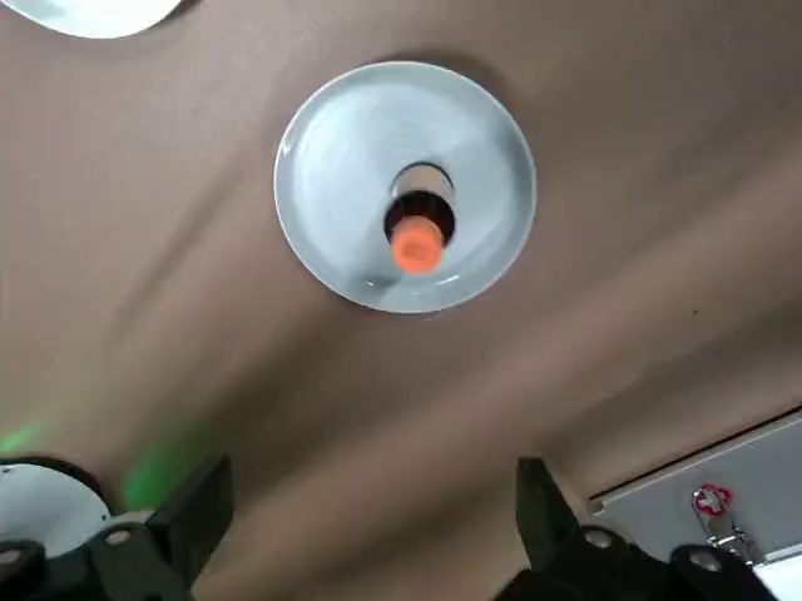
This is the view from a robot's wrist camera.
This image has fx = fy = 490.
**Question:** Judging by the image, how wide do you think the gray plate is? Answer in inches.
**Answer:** 7.2

